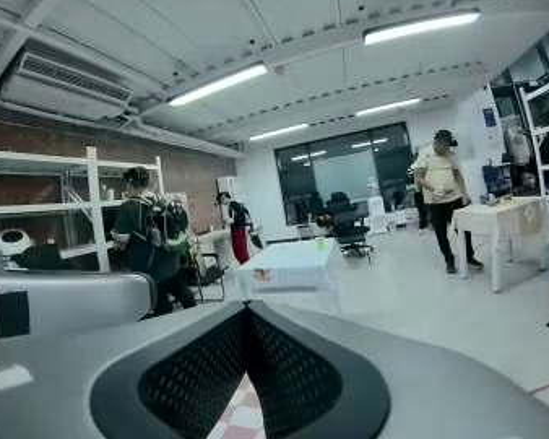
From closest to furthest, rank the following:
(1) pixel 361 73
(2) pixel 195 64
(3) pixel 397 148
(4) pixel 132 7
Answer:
(4) pixel 132 7 → (2) pixel 195 64 → (1) pixel 361 73 → (3) pixel 397 148

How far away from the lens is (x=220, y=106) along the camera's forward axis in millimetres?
3696

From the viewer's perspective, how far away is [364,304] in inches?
97.22

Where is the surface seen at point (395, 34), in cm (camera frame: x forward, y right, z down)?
(176.5, 115.9, -163.9)

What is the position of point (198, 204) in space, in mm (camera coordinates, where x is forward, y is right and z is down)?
(4708, -1497, -289)

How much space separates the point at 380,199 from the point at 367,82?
2.722 meters

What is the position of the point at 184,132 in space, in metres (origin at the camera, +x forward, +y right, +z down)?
(4.618, -1.858, -1.776)

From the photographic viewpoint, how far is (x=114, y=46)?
166.5cm

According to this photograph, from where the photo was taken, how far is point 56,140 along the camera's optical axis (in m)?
2.053

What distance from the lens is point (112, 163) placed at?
2.263 m

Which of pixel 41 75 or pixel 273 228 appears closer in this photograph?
pixel 41 75

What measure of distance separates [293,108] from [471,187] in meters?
4.186

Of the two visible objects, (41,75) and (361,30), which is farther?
(361,30)

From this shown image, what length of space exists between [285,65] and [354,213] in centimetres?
267.7

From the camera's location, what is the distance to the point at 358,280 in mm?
3157

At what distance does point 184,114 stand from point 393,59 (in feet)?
11.230

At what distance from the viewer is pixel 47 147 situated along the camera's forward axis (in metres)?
1.957

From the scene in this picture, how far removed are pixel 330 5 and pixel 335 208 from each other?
3.267 meters

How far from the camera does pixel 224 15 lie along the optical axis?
1674 mm

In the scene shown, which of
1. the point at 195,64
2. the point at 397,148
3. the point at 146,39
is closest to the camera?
the point at 146,39

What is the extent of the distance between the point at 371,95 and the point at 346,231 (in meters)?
2.407

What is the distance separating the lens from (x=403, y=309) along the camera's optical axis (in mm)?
2196

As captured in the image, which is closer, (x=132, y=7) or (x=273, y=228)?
(x=132, y=7)
